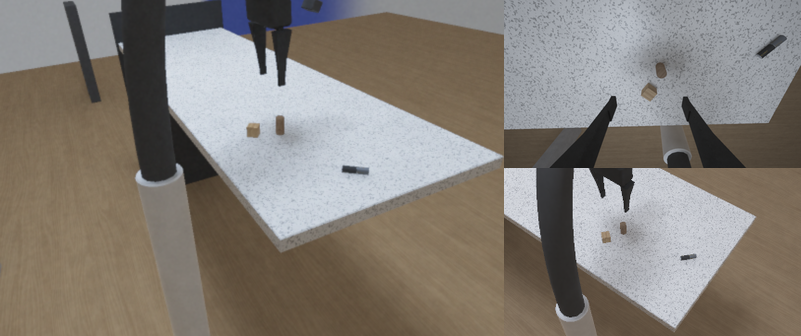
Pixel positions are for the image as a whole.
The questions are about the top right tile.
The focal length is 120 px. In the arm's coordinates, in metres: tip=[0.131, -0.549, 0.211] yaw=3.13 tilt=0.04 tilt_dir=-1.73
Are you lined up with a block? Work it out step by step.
Block: at (649, 92)
Where the gripper would land: (649, 69)
Error right in the image ≈ -0.001 m
Error up in the image ≈ -0.044 m
Image right, in the arm's axes = (cos(yaw), sin(yaw)) = (cos(3.13), sin(3.13)) = (-1.000, 0.012)
Image up, in the arm's axes = (-sin(yaw), cos(yaw)) = (-0.012, -1.000)
Move = error right × image right + error up × image up = -0.001 × (-1.000, 0.012) + (-0.044) × (-0.012, -1.000) = (0.002, 0.044) m
New position = tip + move = (0.131, -0.549) + (0.002, 0.044) = (0.133, -0.505) m
Length of the move = √(0.002² + 0.044²) = 0.044 m
Lined up (within 0.02 m)? 0.044 ≥ 0.02, so no
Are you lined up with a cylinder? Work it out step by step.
Cylinder: at (661, 70)
Where the gripper would land: (649, 69)
Error right in the image ≈ 0.021 m
Error up in the image ≈ 0.012 m
Image right, in the arm's axes = (cos(yaw), sin(yaw)) = (cos(3.13), sin(3.13)) = (-1.000, 0.012)
Image up, in the arm's axes = (-sin(yaw), cos(yaw)) = (-0.012, -1.000)
Move = error right × image right + error up × image up = 0.021 × (-1.000, 0.012) + 0.012 × (-0.012, -1.000) = (-0.021, -0.012) m
New position = tip + move = (0.131, -0.549) + (-0.021, -0.012) = (0.110, -0.561) m
Length of the move = √((-0.021)² + (-0.012)²) = 0.024 m
Lined up (within 0.02 m)? 0.024 ≥ 0.02, so no
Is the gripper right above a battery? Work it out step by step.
Battery: at (771, 46)
Where the gripper would land: (649, 69)
Error right in the image ≈ 0.241 m
Error up in the image ≈ 0.053 m
Image right, in the arm's axes = (cos(yaw), sin(yaw)) = (cos(3.13), sin(3.13)) = (-1.000, 0.012)
Image up, in the arm's axes = (-sin(yaw), cos(yaw)) = (-0.012, -1.000)
Move = error right × image right + error up × image up = 0.241 × (-1.000, 0.012) + 0.053 × (-0.012, -1.000) = (-0.242, -0.050) m
New position = tip + move = (0.131, -0.549) + (-0.242, -0.050) = (-0.111, -0.599) m
Length of the move = √((-0.242)² + (-0.050)²) = 0.247 m
Lined up (within 0.02 m)? 0.247 ≥ 0.02, so no
